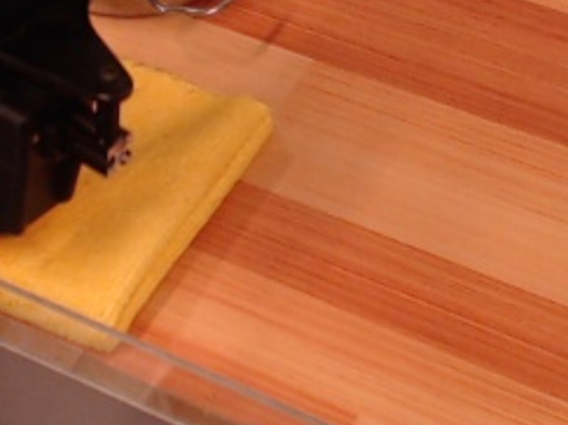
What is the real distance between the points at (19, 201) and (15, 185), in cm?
0.7
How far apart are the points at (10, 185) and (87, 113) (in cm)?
2.9
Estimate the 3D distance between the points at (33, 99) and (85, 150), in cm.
1.9
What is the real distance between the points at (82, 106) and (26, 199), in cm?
3.0
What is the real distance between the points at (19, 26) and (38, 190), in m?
0.052
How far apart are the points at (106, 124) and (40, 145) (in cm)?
2.1
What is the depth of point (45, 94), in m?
0.368
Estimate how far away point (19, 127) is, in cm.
36.5
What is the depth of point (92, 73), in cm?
36.0
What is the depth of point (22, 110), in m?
0.368
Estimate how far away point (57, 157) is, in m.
0.382
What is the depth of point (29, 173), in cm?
37.4
